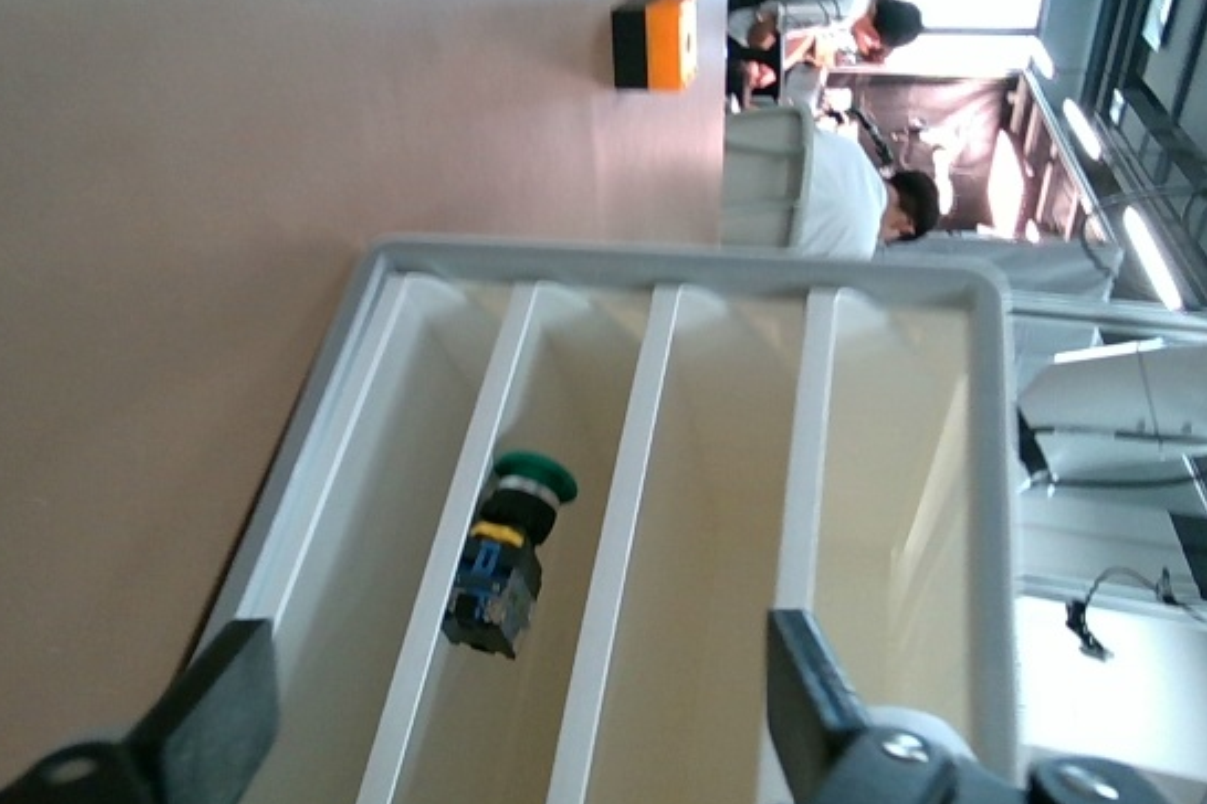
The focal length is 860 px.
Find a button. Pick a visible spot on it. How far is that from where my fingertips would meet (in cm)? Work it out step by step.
Where the fingertips would meet: at (525, 635), depth ≈ 16.4 cm
Button: at (507, 548), depth ≈ 34.2 cm
Forward = object depth - fingertip depth = 34.2 - 16.4 = 17.8 cm
Right of the fingertips ≈ -1.8 cm
Down from the fingertips ≈ 3.2 cm
Total distance = sqrt(forward^2 + right^2 + down^2) = sqrt(17.8^2 + (-1.8)^2 + 3.2^2) = 18.2 cm
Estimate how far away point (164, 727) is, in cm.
11.5
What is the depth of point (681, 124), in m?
1.186
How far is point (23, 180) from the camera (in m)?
0.243
